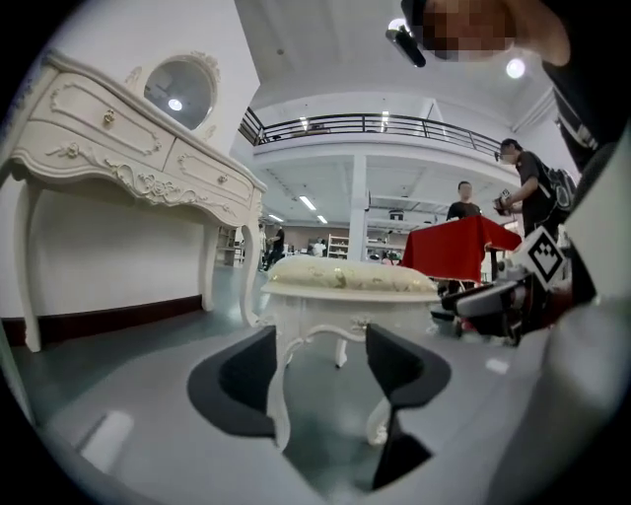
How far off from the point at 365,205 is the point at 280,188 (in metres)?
3.171

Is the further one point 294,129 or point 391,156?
point 294,129

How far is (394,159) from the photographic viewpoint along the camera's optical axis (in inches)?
93.59

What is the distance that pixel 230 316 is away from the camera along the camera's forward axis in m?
0.801

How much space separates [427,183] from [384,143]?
5.537 feet

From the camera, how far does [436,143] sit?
202.6 centimetres

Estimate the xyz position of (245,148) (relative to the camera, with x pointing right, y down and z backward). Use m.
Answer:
(-1.634, -2.256, -2.645)

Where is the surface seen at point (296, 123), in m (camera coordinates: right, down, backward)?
(-0.609, -3.285, -3.078)

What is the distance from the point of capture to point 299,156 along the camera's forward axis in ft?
8.959

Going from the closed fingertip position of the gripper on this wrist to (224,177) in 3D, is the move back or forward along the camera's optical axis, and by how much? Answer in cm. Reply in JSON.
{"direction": "forward", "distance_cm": 33.5}

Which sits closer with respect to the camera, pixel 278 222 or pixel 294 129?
pixel 294 129

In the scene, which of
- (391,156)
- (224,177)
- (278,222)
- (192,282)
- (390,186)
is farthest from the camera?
(278,222)

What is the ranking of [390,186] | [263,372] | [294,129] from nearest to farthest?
[263,372], [294,129], [390,186]

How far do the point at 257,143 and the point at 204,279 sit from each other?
3.870 m

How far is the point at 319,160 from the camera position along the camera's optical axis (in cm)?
277.1

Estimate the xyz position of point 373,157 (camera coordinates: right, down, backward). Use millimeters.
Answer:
(1004, -1791, -2443)

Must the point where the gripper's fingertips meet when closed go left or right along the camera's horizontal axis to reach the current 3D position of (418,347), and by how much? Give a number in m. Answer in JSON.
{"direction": "right", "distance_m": 0.031}

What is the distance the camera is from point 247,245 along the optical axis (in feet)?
2.192

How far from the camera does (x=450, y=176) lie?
8.006ft

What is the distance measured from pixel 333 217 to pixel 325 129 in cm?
306.8

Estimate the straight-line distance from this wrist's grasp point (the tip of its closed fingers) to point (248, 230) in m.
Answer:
0.657

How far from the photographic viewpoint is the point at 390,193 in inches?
158.83

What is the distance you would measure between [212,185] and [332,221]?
5.340 meters

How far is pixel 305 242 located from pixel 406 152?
4517 millimetres

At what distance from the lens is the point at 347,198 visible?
4.517 m

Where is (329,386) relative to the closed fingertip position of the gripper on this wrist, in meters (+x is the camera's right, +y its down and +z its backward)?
(0.025, 0.398, -0.286)

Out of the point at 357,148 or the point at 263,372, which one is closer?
the point at 263,372
